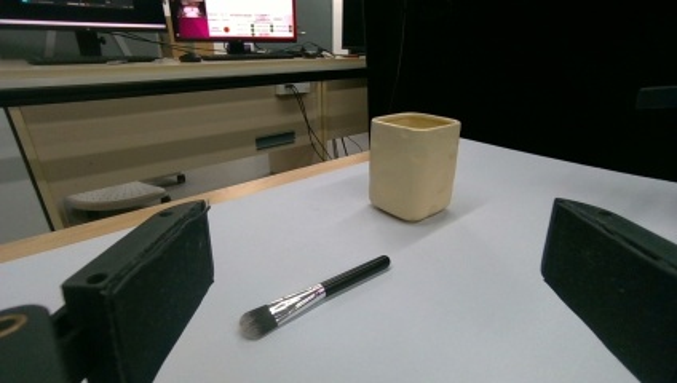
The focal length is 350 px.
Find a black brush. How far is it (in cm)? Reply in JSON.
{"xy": [262, 319], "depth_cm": 24.8}
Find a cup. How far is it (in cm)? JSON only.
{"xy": [414, 139], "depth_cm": 35.5}
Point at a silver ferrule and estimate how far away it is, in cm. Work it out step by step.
Position in the image: (285, 307)
Opposite edges: (273, 314), (323, 289)
Apparent span = √((323 − 273)² + (314 − 289)²) = 56 px
Real span ≈ 4.3 cm
Depth = focal length × real span / apparent span = 350 × 4.3 / 56 = 26.9 cm
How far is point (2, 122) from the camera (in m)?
1.02
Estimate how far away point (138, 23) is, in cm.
149.0
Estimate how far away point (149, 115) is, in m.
1.28
